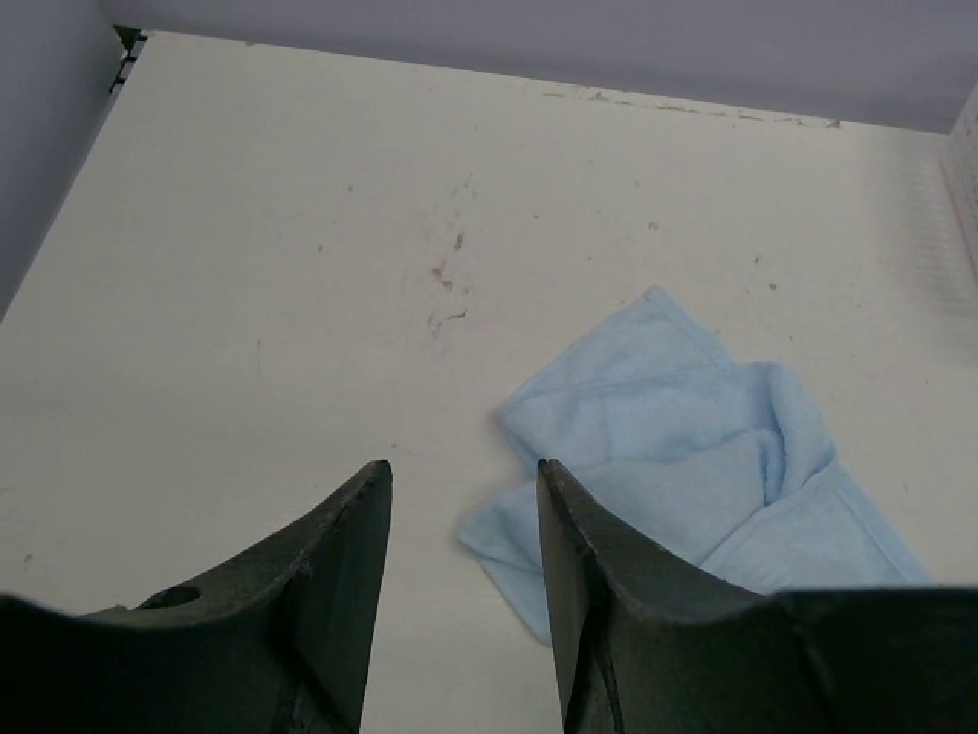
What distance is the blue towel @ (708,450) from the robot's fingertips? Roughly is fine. 31 centimetres
